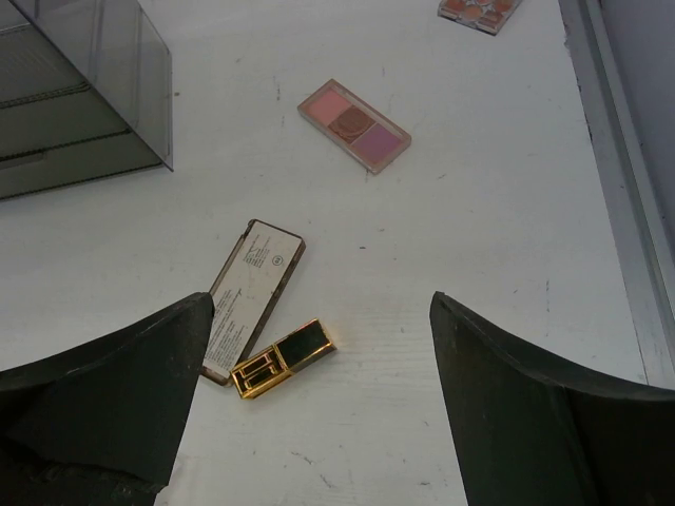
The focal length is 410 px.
Give your best guess for how wide the square-edged gold-black lipstick tube at (303, 347) is.

I'd put it at 2.5 centimeters.

The square-edged gold-black lipstick tube at (303, 347) length?

close to 7.4 centimeters

the multicolour palette at (333, 110) or the square-edged gold-black lipstick tube at (303, 347) nearer to camera

Pretty sure it's the square-edged gold-black lipstick tube.

